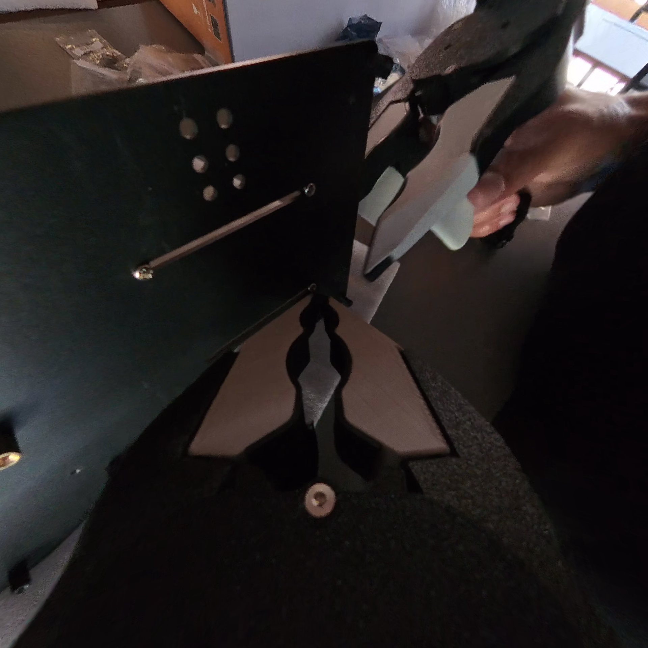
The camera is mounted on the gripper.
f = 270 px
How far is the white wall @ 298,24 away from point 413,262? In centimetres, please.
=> ~28.3 centimetres
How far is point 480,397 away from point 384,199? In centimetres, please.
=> ~14.5 centimetres
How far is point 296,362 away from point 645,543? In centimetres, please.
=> ~17.4 centimetres
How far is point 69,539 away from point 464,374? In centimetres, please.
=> ~23.1 centimetres
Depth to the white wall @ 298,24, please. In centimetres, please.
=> ~28.0 centimetres
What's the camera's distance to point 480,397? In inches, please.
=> ~7.1 inches
